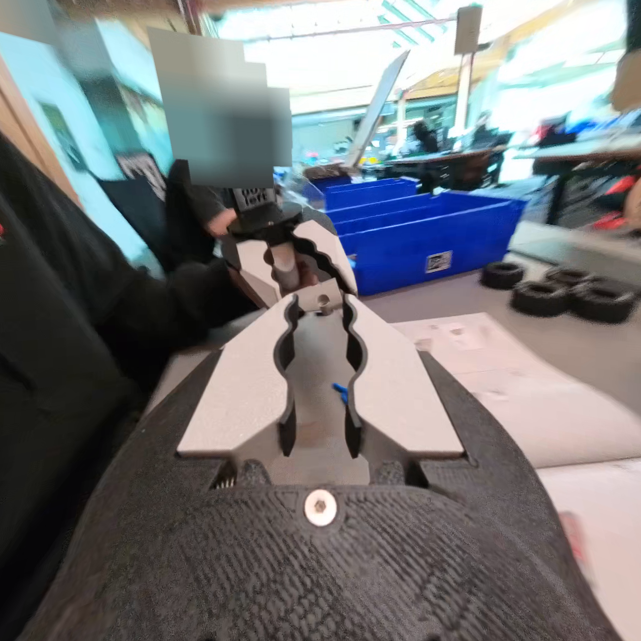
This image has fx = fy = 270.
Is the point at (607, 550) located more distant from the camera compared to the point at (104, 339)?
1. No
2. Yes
1.
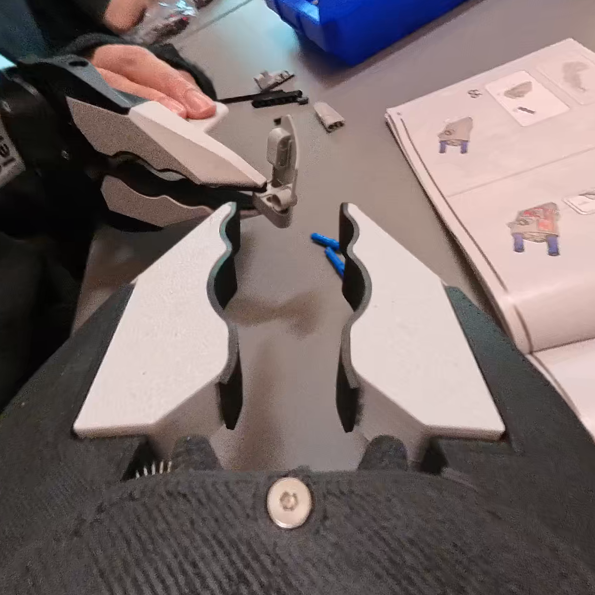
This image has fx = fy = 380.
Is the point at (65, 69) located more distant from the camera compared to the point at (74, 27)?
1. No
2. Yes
1.
